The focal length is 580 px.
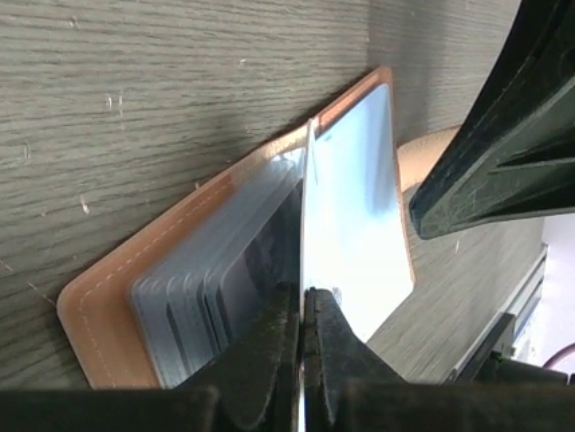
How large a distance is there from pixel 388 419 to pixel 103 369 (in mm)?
106

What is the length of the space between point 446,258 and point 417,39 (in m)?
0.144

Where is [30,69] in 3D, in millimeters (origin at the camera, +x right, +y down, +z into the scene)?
(-46, -26, 107)

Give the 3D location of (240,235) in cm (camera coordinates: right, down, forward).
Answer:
(-1.1, 0.5, 13.7)

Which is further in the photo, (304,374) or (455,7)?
(455,7)

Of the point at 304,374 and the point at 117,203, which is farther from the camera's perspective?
the point at 117,203

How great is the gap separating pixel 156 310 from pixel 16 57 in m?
0.056

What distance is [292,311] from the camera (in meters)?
0.124

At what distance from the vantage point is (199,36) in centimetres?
14.2

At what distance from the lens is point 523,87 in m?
0.195

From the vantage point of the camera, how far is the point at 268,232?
14.2 cm

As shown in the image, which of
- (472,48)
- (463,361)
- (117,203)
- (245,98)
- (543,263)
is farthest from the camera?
(543,263)

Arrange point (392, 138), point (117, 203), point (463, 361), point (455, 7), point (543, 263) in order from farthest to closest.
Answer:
point (543, 263) → point (463, 361) → point (455, 7) → point (392, 138) → point (117, 203)

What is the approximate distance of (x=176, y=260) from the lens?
0.430ft

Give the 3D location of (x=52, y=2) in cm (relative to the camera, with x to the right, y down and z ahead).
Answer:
(-4.3, -3.9, 10.9)

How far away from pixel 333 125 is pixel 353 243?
48 millimetres

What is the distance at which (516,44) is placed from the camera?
0.662ft

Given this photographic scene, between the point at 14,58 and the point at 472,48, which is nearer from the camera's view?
the point at 14,58

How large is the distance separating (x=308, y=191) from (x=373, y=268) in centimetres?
8.7

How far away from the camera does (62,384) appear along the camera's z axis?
0.400ft

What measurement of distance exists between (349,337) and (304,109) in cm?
10.0

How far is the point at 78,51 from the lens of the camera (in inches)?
4.51

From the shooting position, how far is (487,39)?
1.164 feet
